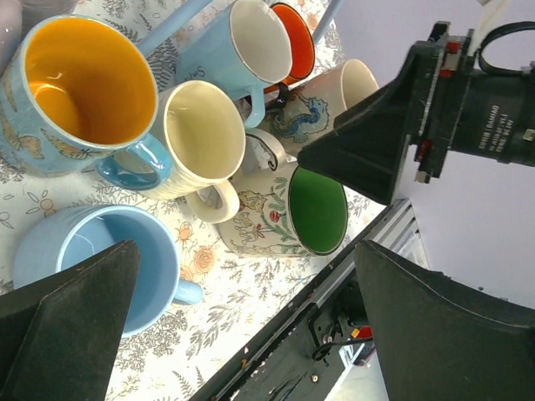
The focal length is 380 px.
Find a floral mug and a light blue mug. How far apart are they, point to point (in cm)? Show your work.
Floral mug: pixel (289, 222), depth ≈ 35.3 cm
Light blue mug: pixel (237, 57), depth ≈ 32.9 cm
Gap across the image ≈ 15.4 cm
Depth gap = 35.3 - 32.9 = 2.4 cm
Total distance = √(gap across the image² + depth gap²) = √(15.4² + 2.4²) = 15.6 cm
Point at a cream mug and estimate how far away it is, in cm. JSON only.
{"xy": [299, 122], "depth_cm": 43.5}
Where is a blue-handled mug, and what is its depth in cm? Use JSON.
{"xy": [74, 103], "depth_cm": 32.0}
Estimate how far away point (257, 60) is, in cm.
38.0
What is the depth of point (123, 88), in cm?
27.4
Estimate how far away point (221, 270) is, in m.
0.424
